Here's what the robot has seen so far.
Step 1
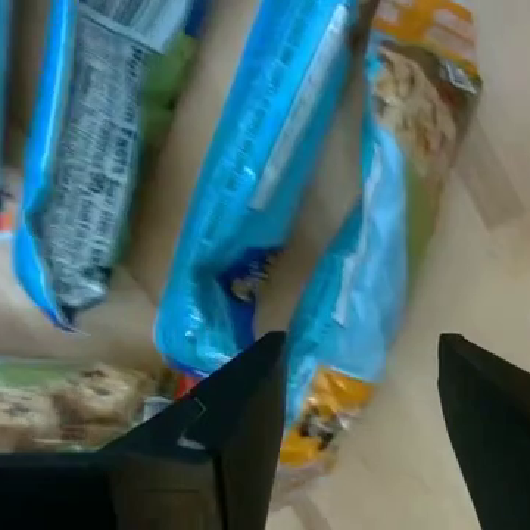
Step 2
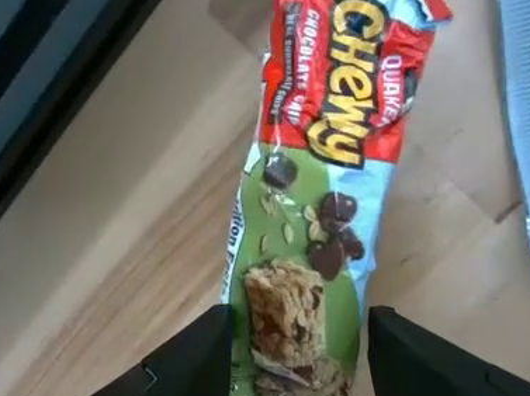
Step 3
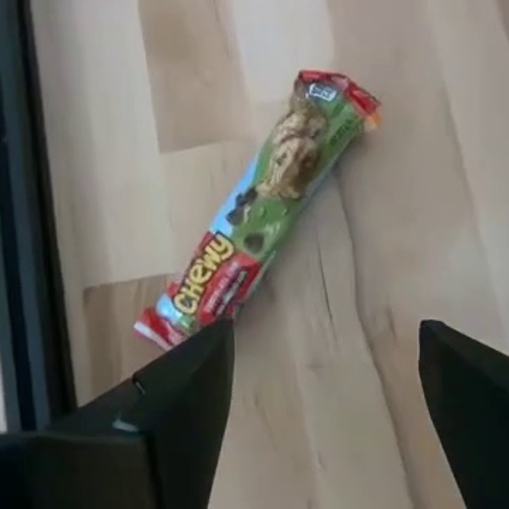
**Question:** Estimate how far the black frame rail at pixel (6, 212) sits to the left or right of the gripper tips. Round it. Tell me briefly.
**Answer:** About 13 cm left, I think.

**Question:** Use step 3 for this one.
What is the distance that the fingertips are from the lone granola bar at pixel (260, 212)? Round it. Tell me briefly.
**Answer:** The gap is 8 cm.

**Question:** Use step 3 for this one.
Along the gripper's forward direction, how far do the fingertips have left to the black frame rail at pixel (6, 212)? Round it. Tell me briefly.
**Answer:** Around 10 cm to go.

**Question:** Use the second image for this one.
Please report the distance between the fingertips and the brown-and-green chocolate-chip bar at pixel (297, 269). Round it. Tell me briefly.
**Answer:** About 2 cm from the brown-and-green chocolate-chip bar at pixel (297, 269).

